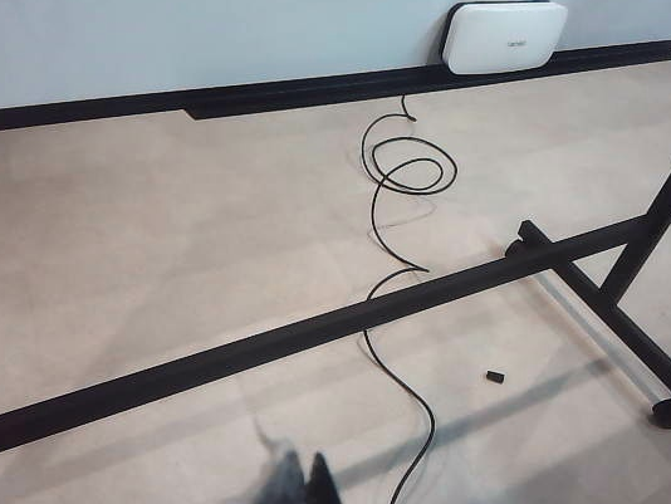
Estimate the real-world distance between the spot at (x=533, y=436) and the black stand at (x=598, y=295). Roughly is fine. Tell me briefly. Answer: roughly 13 inches
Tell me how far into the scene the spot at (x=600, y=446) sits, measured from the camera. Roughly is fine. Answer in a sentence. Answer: Its depth is about 40 inches.
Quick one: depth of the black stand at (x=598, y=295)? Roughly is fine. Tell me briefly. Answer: Estimated at 46 inches.
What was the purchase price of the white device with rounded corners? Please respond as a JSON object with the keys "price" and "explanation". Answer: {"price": null, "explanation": "The purchase price cannot be determined from the photo."}
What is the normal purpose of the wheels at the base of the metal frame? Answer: Rolling the frame across the floor.
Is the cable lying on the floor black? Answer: Yes, it is black.
